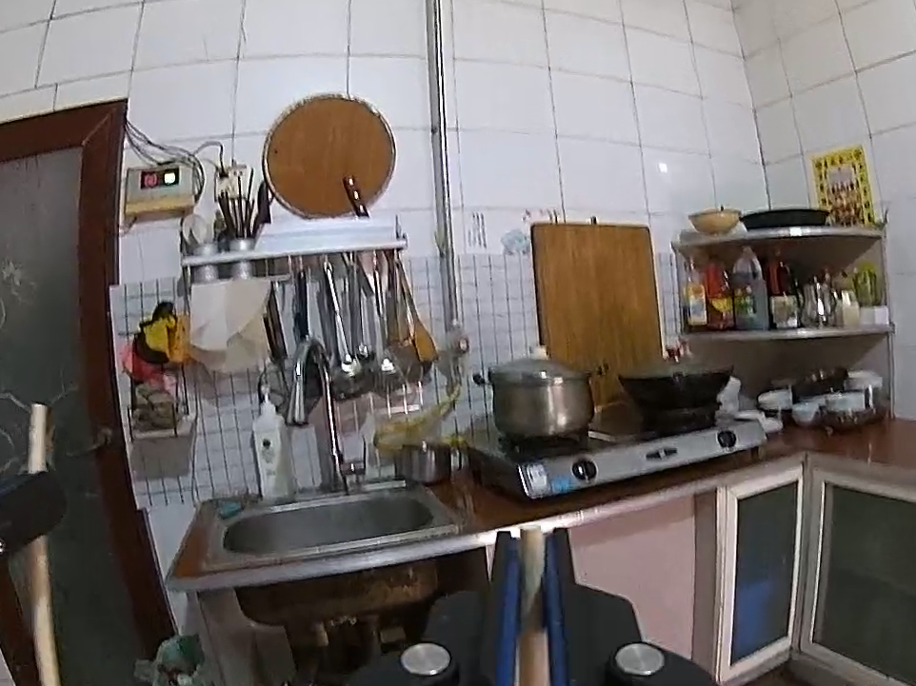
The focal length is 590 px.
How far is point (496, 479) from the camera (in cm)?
134.3
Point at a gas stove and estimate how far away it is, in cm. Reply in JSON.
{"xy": [618, 448], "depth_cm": 131.2}
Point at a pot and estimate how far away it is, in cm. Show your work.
Location: (544, 397)
Endpoints: (492, 413), (590, 384)
Apparent span = sqrt((590 - 492)^2 + (413 - 384)^2) = 102 px
Real span: about 23.8 cm
Distance = focal length * real span / apparent span = 590 * 23.8 / 102 = 137.7 cm
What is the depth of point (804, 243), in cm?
176.6
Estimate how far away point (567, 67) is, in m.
1.74
